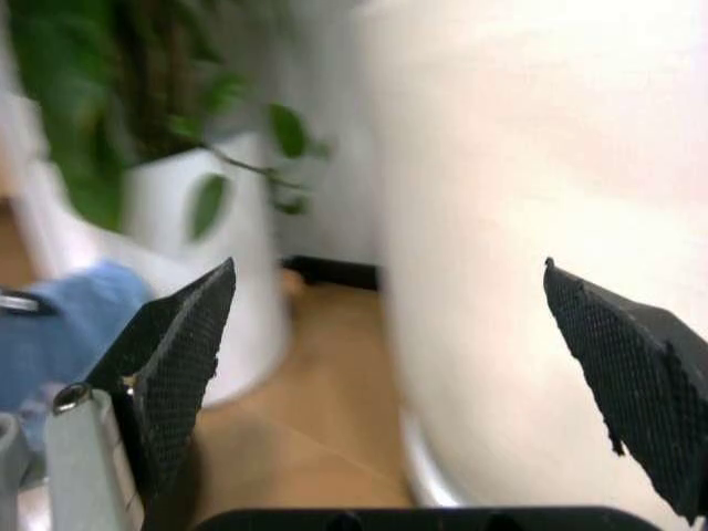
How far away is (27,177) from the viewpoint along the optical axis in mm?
932

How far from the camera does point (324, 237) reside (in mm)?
1132

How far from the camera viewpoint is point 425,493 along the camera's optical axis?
0.45 m

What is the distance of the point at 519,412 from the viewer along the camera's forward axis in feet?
1.03

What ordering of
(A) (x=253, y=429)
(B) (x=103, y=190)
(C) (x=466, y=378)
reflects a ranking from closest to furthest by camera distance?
(C) (x=466, y=378), (B) (x=103, y=190), (A) (x=253, y=429)

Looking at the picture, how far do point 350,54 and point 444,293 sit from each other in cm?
71.7

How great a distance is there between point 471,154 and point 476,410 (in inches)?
7.21

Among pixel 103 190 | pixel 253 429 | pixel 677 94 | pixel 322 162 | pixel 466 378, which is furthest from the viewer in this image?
pixel 322 162

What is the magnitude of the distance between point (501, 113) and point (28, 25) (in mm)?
658

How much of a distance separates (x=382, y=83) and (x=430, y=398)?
9.65 inches

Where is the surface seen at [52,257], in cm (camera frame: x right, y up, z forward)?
(-82.6, 2.1, 98.5)

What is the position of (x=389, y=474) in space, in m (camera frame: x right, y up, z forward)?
(0.067, -0.261, 0.603)

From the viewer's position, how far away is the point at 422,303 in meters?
0.35

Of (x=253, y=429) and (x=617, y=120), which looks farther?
(x=253, y=429)

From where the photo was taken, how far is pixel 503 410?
0.32 m

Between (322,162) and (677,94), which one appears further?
(322,162)

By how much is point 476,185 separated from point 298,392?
24.88 inches

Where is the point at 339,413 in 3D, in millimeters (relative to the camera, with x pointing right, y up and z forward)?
(-23, -224, 734)

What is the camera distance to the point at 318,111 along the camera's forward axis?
100.4cm

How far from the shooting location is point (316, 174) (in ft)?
3.52

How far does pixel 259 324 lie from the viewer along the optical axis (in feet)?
2.86

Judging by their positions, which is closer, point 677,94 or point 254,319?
point 677,94

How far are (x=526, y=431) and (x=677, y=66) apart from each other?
22.9 cm
